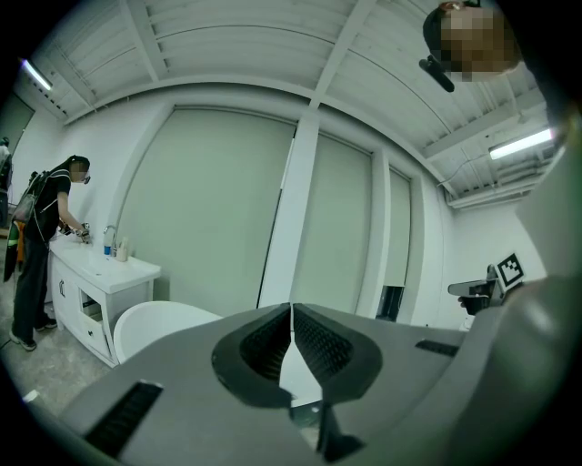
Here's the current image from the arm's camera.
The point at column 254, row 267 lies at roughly 1085 millimeters from the camera.
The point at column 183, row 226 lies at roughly 965 millimeters from the camera.
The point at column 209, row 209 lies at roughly 1028 millimeters from the camera.
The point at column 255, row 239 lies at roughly 1103 millimeters from the camera.
